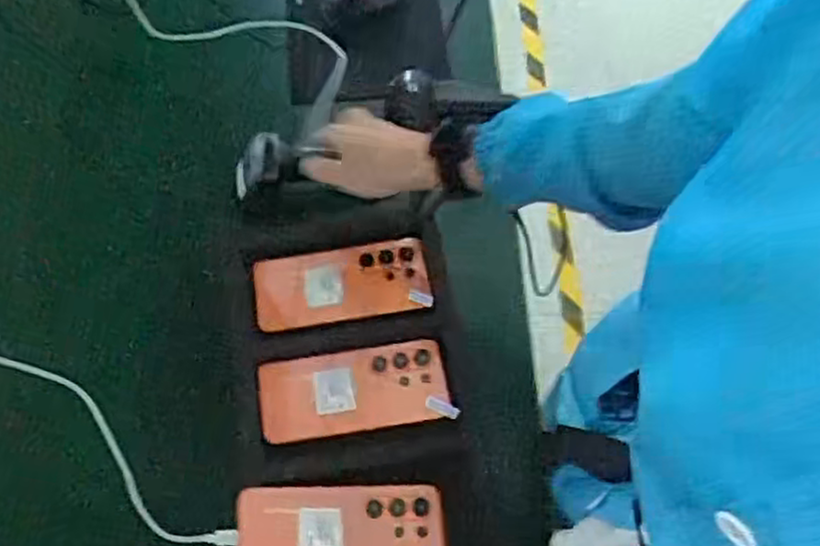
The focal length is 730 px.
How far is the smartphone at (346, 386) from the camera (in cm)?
68.3
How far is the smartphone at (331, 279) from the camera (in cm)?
73.2
